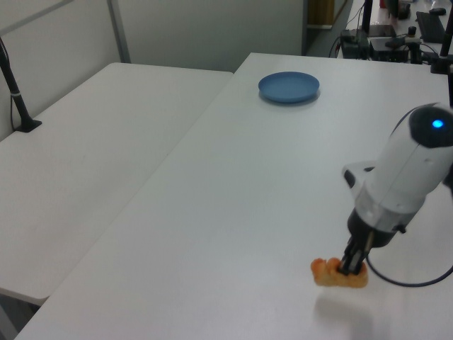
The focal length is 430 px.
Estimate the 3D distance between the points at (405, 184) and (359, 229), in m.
0.131
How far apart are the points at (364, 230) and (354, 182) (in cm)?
7.6
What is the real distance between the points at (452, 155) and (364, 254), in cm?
23.1
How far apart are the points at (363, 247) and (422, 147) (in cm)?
22.0
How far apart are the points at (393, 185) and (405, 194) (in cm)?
2.2
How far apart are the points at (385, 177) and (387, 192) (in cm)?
2.5
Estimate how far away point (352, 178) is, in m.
0.682
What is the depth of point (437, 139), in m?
0.535
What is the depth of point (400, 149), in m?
0.558
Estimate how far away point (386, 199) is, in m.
0.609
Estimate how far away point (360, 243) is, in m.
0.693
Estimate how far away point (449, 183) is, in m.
0.624
